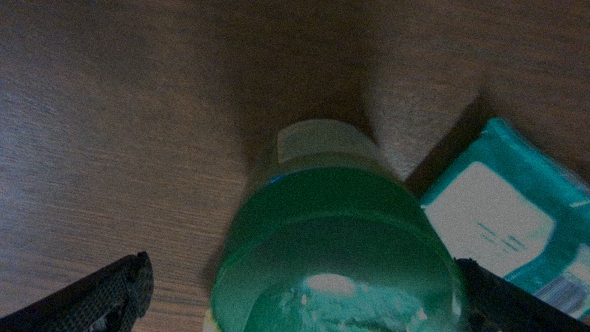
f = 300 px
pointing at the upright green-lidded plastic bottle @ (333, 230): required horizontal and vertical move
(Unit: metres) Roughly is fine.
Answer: right 0.01 meters / up 0.03 meters
